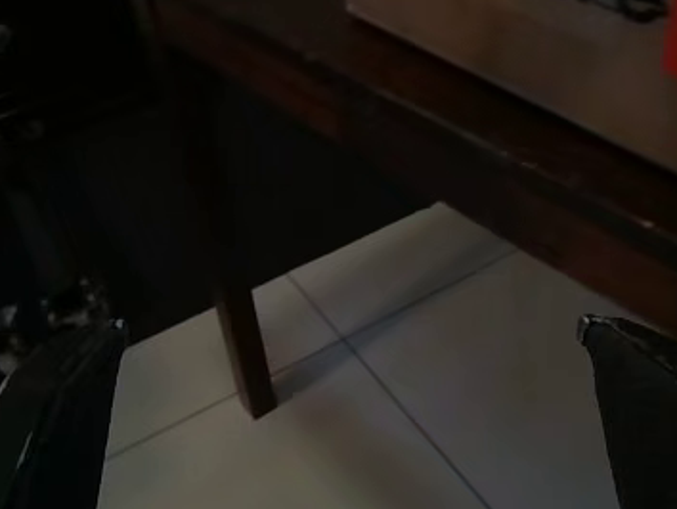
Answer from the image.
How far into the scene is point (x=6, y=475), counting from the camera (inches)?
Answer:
2.8
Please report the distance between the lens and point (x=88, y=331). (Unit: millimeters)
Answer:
96
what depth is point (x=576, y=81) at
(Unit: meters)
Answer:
0.385
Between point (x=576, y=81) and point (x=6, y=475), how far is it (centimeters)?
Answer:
36.2
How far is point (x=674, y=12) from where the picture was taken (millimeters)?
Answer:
324
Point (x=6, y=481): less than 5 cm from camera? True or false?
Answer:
false
